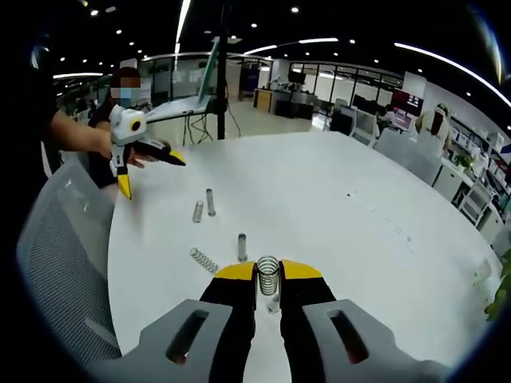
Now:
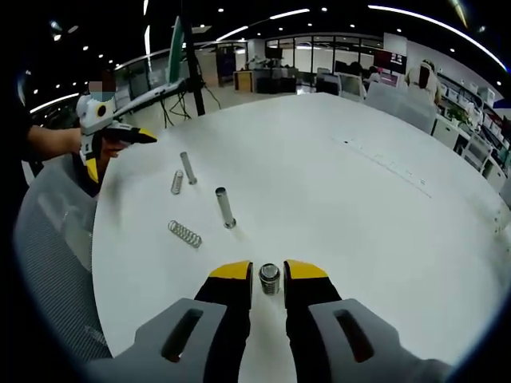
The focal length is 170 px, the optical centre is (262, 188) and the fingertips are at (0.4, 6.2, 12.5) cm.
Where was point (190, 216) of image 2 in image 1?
[208, 245]
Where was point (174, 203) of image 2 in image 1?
[194, 230]
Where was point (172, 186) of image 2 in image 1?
[194, 214]
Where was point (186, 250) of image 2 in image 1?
[204, 274]
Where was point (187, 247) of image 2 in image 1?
[205, 272]
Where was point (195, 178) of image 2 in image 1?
[214, 211]
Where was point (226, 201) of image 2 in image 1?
[244, 245]
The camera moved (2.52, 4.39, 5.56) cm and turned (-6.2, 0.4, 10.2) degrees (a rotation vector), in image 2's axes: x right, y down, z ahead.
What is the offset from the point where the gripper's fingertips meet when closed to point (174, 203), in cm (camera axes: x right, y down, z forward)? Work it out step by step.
In image 1: (194, 230)
Lens distortion: too large to triangulate
Depth by eye ≈ 24.5 cm
Right of the camera ≈ -14.0 cm
Down from the camera ≈ 2.4 cm
From the fingertips = (right, down, depth) − fingertips = (-14.0, 2.4, 24.5) − (0.4, 6.2, 12.5) = (-14.4, -3.8, 12.0) cm
Is that point where the fingertips would close? no
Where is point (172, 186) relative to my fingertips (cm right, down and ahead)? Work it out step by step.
In image 1: (194, 214)
Lens distortion: too large to triangulate
Depth by eye ≈ 26.5 cm
Right of the camera ≈ -15.4 cm
Down from the camera ≈ -0.5 cm
From the fingertips = (right, down, depth) − fingertips = (-15.4, -0.5, 26.5) − (0.4, 6.2, 12.5) = (-15.8, -6.7, 14.0) cm
Is that point where the fingertips would close? no
